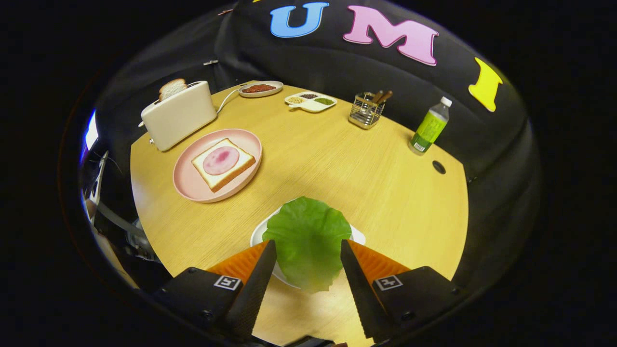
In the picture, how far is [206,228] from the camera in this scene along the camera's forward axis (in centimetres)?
21.4

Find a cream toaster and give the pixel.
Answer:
(179, 115)

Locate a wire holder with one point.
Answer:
(365, 112)

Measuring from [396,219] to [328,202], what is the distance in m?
0.136

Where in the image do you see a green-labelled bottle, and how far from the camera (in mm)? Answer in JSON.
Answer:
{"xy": [430, 126], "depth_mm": 300}

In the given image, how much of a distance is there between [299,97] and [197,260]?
609 mm

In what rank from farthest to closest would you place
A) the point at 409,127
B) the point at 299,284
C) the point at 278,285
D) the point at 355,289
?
the point at 409,127 > the point at 278,285 > the point at 299,284 > the point at 355,289

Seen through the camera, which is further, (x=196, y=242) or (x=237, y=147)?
(x=237, y=147)

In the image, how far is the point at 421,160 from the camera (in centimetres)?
37.0

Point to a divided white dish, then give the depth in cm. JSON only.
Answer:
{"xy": [311, 101], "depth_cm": 48.3}

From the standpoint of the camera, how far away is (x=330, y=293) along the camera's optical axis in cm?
16.5

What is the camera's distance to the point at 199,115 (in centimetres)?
33.1

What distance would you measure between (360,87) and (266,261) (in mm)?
677

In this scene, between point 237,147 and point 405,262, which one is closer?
point 405,262

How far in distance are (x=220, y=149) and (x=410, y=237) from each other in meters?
0.417

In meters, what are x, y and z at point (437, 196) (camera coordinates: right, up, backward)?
(0.301, -0.047, -0.293)

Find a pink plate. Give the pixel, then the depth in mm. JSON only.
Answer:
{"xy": [193, 185], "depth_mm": 244}

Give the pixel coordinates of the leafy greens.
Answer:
(308, 241)

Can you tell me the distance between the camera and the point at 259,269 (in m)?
0.091

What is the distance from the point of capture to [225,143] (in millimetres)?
290

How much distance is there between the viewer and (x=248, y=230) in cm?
22.4

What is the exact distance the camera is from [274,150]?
0.341m

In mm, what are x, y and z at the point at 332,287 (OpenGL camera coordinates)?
(27, -176, -172)
